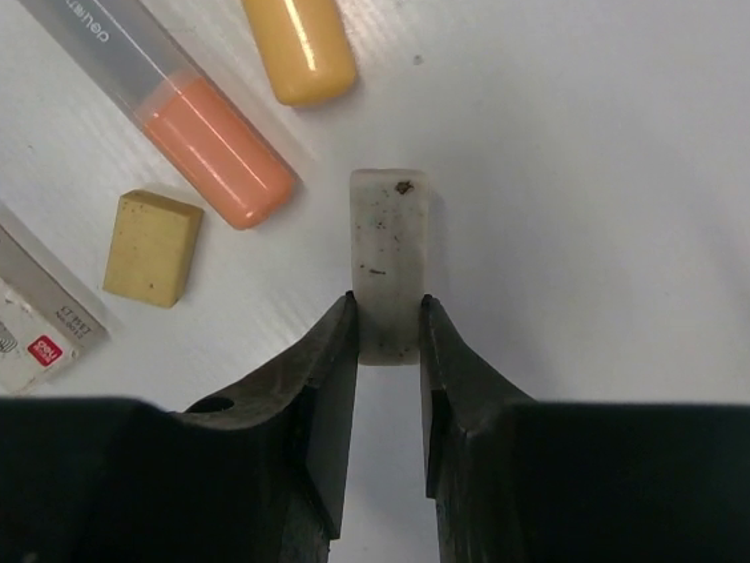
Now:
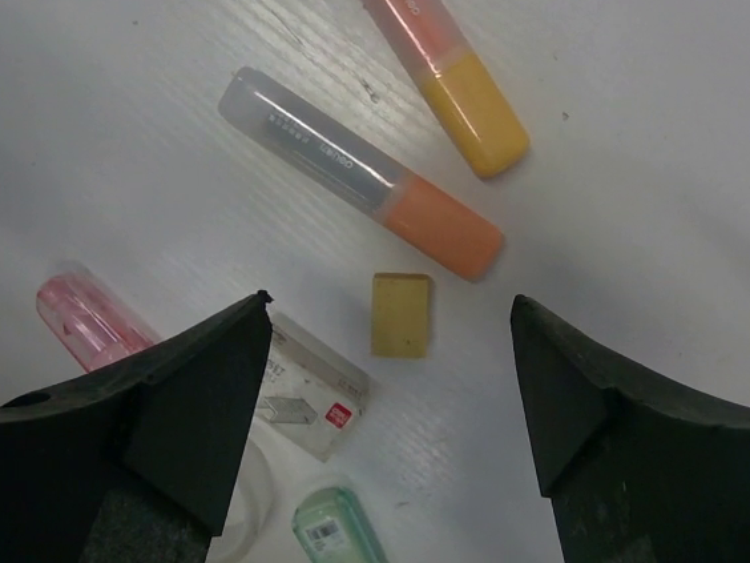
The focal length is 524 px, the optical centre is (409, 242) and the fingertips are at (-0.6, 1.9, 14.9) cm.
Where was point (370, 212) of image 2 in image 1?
[124, 106]
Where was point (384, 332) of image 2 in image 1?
[122, 267]
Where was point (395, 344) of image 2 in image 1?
[133, 284]
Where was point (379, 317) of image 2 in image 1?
[118, 248]
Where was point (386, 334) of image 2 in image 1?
[123, 270]
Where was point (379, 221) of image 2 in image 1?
[136, 122]
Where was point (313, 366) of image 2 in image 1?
[25, 284]
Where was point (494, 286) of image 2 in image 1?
[279, 240]
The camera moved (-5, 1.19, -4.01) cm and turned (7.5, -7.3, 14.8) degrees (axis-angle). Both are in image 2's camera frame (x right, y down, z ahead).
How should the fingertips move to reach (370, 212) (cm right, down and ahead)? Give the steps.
Match in image 1: (124, 106)
Lens distortion: small
Without the rotation = (124, 106) rotated by (-7.5, 7.3, -14.8) degrees = (194, 245)
Parallax in x = 194 − 370 = -176 px
Pixels from centre = 194 − 409 = -215 px
Depth = (focal length × move right − pixels from centre × move ahead) / parallax = (524 × (-5) − (-215) × (-4.01)) / (-176) = (-2620 − 862.15) / (-176) = -3482.15 / (-176) = 19.8 cm
Right of the camera = (x − centre x) × depth / focal length = (370 − 409) × 19.8 / 524 = -1.5 cm
Down from the camera = (y − centre y) × depth / focal length = (212 − 242) × 19.8 / 524 = -1.1 cm
Offset = (right, down, depth) − fingertips = (-1.5, -1.1, 19.8) − (-0.6, 1.9, 14.9) = (-0.9, -3.0, 4.9) cm
Between the fingers? no
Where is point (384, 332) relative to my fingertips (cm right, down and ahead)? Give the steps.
Match in image 1: (122, 267)
Lens distortion: small
Without the rotation = (122, 267) rotated by (-7.5, 7.3, -14.8) degrees = (221, 395)
Parallax in x = 221 − 384 = -163 px
Pixels from centre = 221 − 409 = -188 px
Depth = (focal length × move right − pixels from centre × move ahead) / parallax = (524 × (-5) − (-188) × (-4.01)) / (-163) = (-2620 − 753.88) / (-163) = -3373.88 / (-163) = 20.7 cm
Right of the camera = (x − centre x) × depth / focal length = (384 − 409) × 20.7 / 524 = -1.0 cm
Down from the camera = (y − centre y) × depth / focal length = (332 − 242) × 20.7 / 524 = 3.6 cm
Offset = (right, down, depth) − fingertips = (-1.0, 3.6, 20.7) − (-0.6, 1.9, 14.9) = (-0.4, 1.7, 5.8) cm
Between the fingers? no
